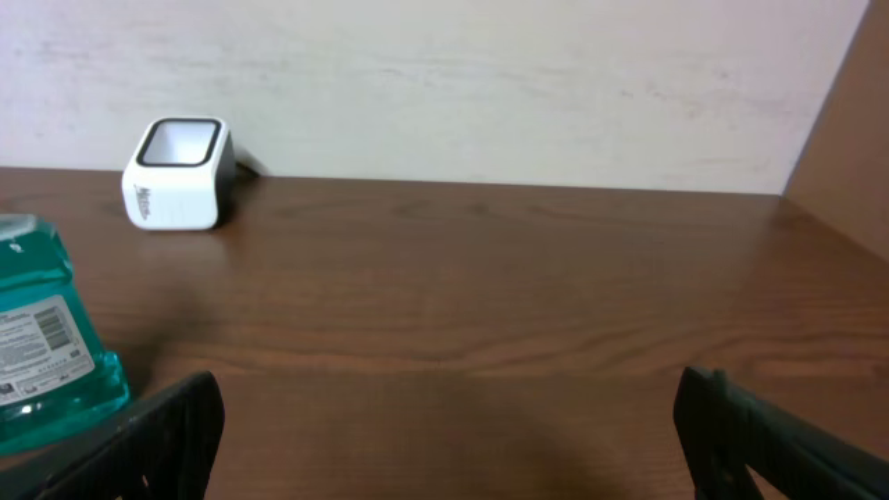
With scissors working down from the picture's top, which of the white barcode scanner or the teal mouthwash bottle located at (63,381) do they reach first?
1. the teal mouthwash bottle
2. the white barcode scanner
2
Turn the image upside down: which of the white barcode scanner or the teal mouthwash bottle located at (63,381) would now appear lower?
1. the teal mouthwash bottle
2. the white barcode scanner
2
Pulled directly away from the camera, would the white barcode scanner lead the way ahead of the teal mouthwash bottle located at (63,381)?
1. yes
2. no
1
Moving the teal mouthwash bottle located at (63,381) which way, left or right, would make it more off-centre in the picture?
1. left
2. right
1
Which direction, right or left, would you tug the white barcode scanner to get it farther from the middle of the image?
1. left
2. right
1
